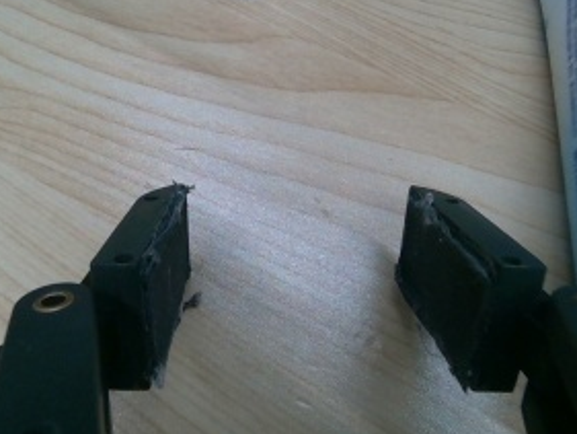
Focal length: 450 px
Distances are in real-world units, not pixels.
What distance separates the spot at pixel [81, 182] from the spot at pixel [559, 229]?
Approximately 127 millimetres
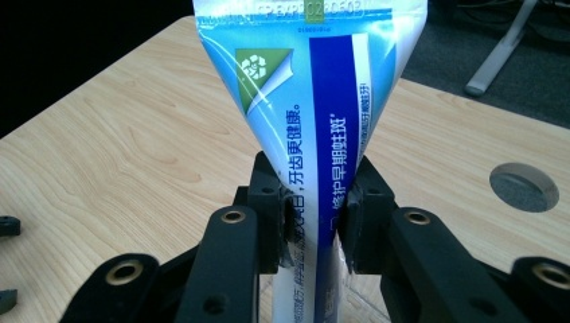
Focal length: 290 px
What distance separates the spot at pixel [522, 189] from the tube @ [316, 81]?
Approximately 279 millimetres
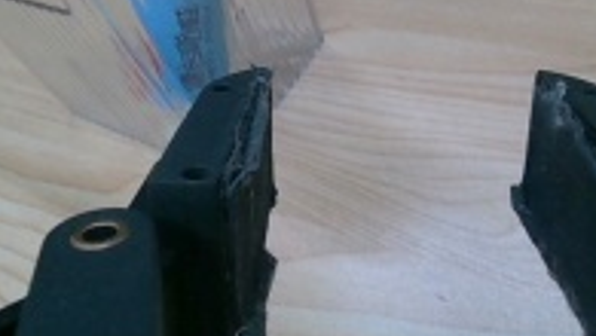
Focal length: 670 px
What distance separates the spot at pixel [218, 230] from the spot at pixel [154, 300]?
Approximately 15 millimetres
